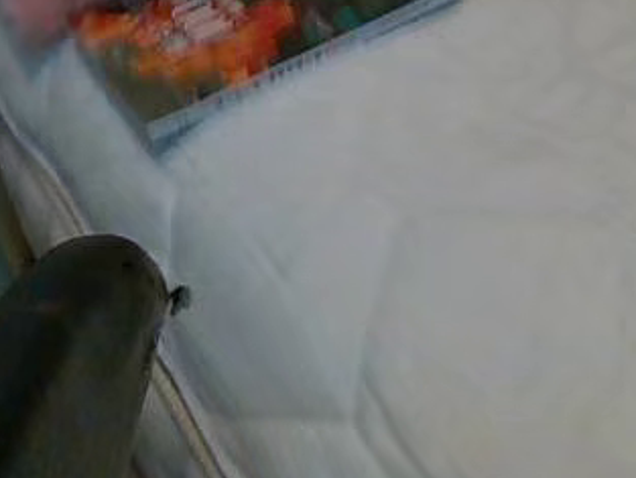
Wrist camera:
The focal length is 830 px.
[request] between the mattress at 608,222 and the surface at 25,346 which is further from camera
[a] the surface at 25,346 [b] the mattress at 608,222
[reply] b
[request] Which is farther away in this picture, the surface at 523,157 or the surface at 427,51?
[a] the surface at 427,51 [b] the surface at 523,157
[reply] a
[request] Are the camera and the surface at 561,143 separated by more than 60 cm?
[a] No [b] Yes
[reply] a
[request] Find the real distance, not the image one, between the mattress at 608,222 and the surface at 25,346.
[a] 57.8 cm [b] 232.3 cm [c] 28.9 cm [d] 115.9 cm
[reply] c
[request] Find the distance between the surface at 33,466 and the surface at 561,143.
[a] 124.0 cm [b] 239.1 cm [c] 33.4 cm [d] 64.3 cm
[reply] c
